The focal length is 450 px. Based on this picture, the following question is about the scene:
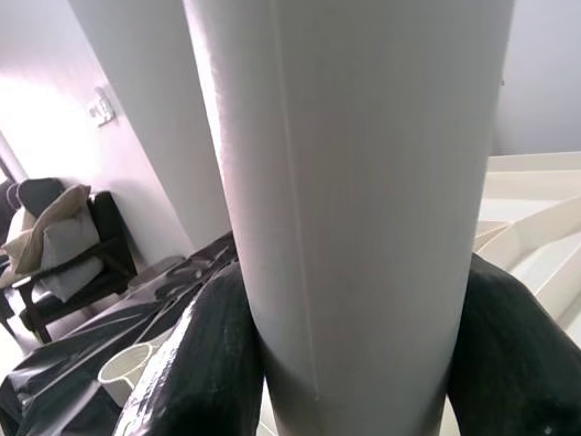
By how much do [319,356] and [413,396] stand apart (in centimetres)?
1.8

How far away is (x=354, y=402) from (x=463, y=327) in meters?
0.020

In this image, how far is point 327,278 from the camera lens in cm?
5.7

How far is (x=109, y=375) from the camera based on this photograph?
1.383ft

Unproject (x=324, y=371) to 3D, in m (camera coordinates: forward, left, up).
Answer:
(0.064, -0.005, -0.022)

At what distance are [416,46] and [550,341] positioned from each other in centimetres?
4.3

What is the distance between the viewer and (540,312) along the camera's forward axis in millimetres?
62

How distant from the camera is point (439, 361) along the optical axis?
0.066 m

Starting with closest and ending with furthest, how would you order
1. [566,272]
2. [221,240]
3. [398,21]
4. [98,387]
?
[398,21] → [566,272] → [98,387] → [221,240]

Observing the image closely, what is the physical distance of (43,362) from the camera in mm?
584

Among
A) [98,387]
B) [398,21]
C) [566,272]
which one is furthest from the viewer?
[98,387]

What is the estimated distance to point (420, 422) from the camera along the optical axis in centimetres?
7.2

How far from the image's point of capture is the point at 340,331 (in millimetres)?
60

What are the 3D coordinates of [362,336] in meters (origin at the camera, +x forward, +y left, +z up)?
(0.060, -0.010, -0.016)

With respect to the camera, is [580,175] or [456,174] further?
[580,175]

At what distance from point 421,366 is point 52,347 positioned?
636 mm

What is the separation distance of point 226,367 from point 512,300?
0.140 feet

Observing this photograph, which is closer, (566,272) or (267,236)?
(267,236)

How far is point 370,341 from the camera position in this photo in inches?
2.36

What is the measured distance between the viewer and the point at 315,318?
0.196 ft

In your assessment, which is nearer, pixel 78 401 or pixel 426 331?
pixel 426 331

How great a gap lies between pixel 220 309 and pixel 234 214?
0.052ft

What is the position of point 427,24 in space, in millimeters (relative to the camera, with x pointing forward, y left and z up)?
(53, -16, 23)
